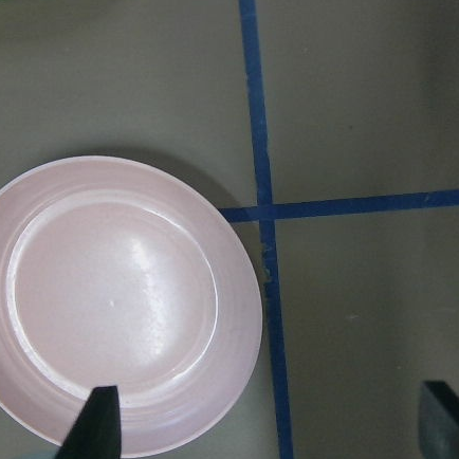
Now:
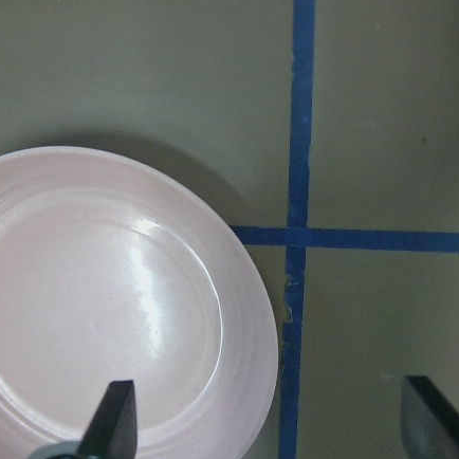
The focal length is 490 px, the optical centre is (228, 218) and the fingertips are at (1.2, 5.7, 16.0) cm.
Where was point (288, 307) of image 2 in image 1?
[266, 269]
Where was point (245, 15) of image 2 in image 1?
[208, 49]
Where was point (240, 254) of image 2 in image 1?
[227, 231]
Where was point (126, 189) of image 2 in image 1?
[132, 187]
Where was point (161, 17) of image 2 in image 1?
[145, 56]
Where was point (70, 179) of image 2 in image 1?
[87, 183]
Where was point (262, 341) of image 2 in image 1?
[249, 300]
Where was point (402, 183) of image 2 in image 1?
[340, 161]
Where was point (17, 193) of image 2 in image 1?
[45, 199]
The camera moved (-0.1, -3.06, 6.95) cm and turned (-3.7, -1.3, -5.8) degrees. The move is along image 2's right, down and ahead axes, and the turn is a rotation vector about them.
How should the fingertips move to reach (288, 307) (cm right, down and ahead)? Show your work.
Same point in image 1: (266, 269)
Lens distortion: small
With the camera's turn undone = (266, 269) rotated by (3.7, 1.3, 5.8) degrees = (273, 241)
Shift in y = 241 - 307 = -66 px
Pixels from centre = 241 - 218 = 23 px
Depth = (focal length * move down - pixels from centre * move ahead) / shift = (490 * (-3.06) - 23 * 6.95) / (-66) = (-1499.4 - 159.85) / (-66) = -1659.25 / (-66) = 25.1 cm
Right of the camera = (x - centre x) * depth / focal length = (288 - 228) * 25.1 / 490 = 3.1 cm
Down from the camera = (y - centre y) * depth / focal length = (307 - 218) * 25.1 / 490 = 4.6 cm
From the fingertips = (right, down, depth) - fingertips = (3.1, 4.6, 25.1) - (1.2, 5.7, 16.0) = (1.9, -1.1, 9.1) cm
Between the fingers? no
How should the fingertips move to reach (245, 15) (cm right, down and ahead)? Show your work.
Same point in image 1: (208, 49)
Lens distortion: small
With the camera's turn undone = (208, 49) rotated by (3.7, 1.3, 5.8) degrees = (238, 12)
Shift in x = 238 - 245 = -7 px, too small to triangulate
Estimated depth ≈ 22.5 cm
Right of the camera = (x - centre x) * depth / focal length = (245 - 228) * 22.5 / 490 = 0.8 cm
Down from the camera = (y - centre y) * depth / focal length = (15 - 218) * 22.5 / 490 = -9.3 cm
From the fingertips = (right, down, depth) - fingertips = (0.8, -9.3, 22.5) - (1.2, 5.7, 16.0) = (-0.4, -15.0, 6.5) cm
Between the fingers? no
